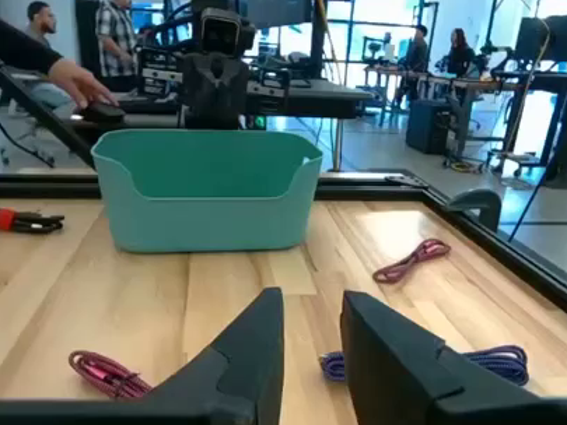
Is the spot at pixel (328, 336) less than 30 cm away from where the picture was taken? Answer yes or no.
no
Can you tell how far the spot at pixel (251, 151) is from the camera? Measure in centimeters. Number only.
67.5
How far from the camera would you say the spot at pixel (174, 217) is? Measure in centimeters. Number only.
51.4
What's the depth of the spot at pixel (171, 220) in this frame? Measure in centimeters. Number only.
51.4
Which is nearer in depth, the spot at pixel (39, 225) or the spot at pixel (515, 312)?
spot at pixel (515, 312)
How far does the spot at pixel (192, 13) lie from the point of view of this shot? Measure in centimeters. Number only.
59.8
